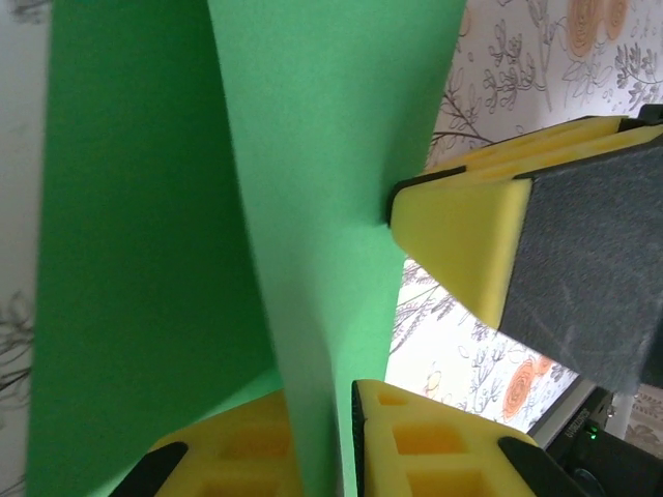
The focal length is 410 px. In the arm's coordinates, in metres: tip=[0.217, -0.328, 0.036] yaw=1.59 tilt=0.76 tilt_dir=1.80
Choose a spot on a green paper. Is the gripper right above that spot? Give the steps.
Green paper: at (152, 337)
Going straight down, the gripper lands at: (285, 357)
Offset right in the picture ~ -0.032 m
Offset up in the picture ~ 0.020 m
Picture right, in the arm's axes = (cos(yaw), sin(yaw)) = (cos(1.59), sin(1.59)) = (-0.019, 1.000)
Picture up, in the arm's axes = (-sin(yaw), cos(yaw)) = (-1.000, -0.019)
Move = offset right * picture right + offset up * picture up = -0.032 * (-0.019, 1.000) + 0.020 * (-1.000, -0.019) = (-0.019, -0.032) m
Goal = tip + move = (0.217, -0.328) + (-0.019, -0.032) = (0.198, -0.360) m
Length of the move = sqrt((-0.019)**2 + (-0.032)**2) = 0.037 m
Lined up (within 0.02 m)? 0.037 >= 0.02, so no
